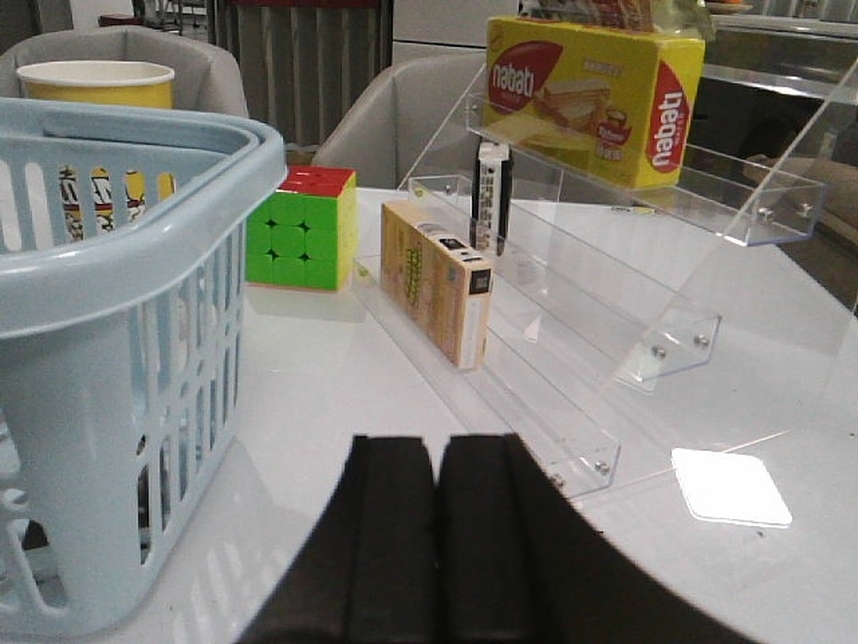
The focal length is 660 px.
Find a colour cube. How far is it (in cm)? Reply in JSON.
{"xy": [302, 231], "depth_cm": 57.8}
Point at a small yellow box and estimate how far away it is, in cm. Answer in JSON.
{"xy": [597, 99], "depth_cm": 43.8}
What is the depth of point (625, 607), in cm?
7.1
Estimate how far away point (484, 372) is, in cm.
49.5
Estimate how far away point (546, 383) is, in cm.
48.7
